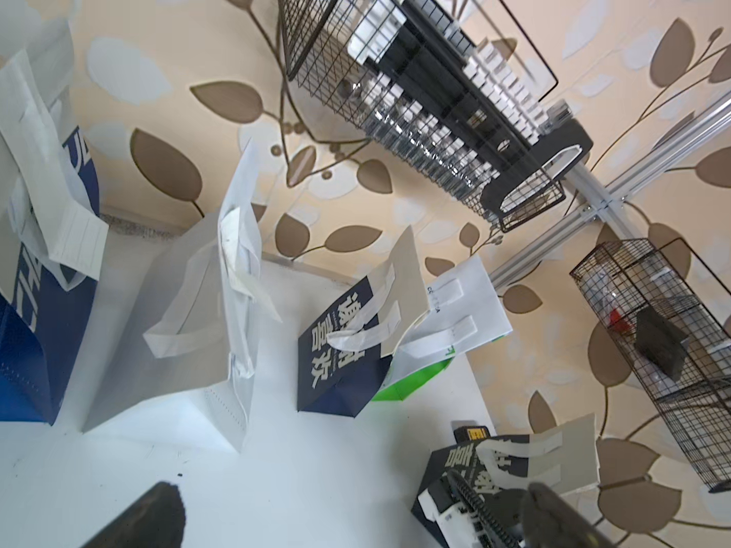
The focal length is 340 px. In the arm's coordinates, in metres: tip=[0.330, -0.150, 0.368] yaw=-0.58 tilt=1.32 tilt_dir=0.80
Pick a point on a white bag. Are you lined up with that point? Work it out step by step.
White bag: pixel (176, 389)
Where the gripper would land if lowered vertically: below the picture
Error right in the picture ~ -0.031 m
Error up in the picture ~ 0.119 m
Picture right, in the arm's axes = (cos(yaw), sin(yaw)) = (cos(-0.58), sin(-0.58)) = (0.836, -0.548)
Picture up, in the arm's axes = (-sin(yaw), cos(yaw)) = (0.548, 0.836)
Move = error right * picture right + error up * picture up = -0.031 * (0.836, -0.548) + 0.119 * (0.548, 0.836) = (0.039, 0.116) m
New position = tip + move = (0.330, -0.150) + (0.039, 0.116) = (0.369, -0.034) m
Distance to move = sqrt(0.039**2 + 0.116**2) = 0.122 m
Lined up (within 0.02 m)? 0.122 >= 0.02, so no
